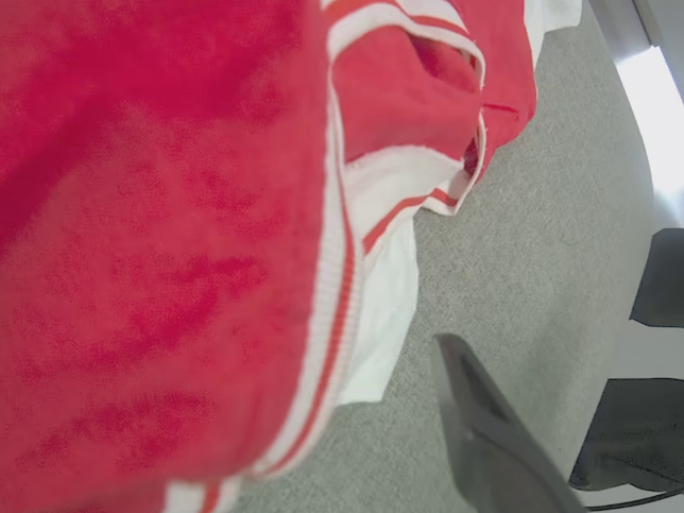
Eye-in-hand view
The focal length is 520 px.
Which is closer: the spot at pixel (571, 229), the spot at pixel (355, 483)? the spot at pixel (355, 483)
what is distance of the spot at pixel (564, 405) to the camera
Report lengths in inches. about 10.4 in
nearer the camera? the spot at pixel (522, 186) or the spot at pixel (394, 423) the spot at pixel (394, 423)
Relative to the camera, is the spot at pixel (580, 140) nearer than the spot at pixel (425, 507)? (yes/no) no
